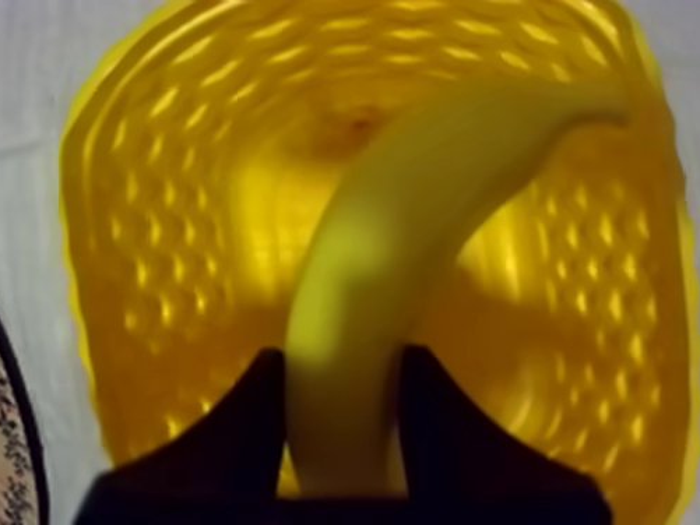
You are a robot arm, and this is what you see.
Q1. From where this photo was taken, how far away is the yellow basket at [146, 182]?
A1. Roughly 0.181 m

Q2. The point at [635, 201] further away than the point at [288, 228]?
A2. No

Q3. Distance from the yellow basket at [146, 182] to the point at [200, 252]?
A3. Roughly 0.042 m

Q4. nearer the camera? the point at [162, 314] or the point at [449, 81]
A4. The point at [162, 314]

